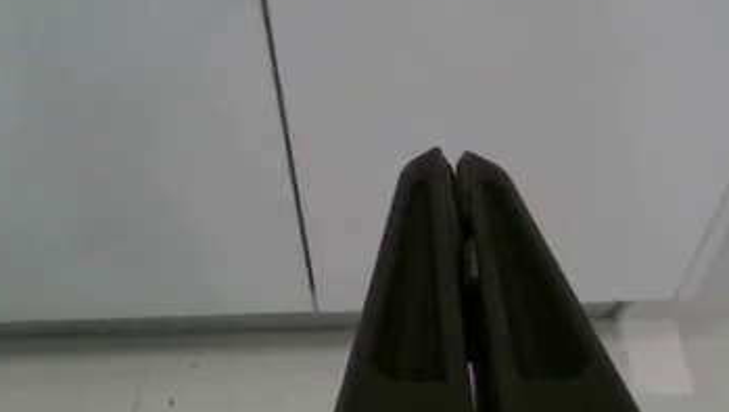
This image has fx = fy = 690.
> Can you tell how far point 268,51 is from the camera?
about 492mm
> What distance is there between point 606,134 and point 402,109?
about 176mm
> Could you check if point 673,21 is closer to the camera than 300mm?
nope
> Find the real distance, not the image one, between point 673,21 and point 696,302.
about 454mm
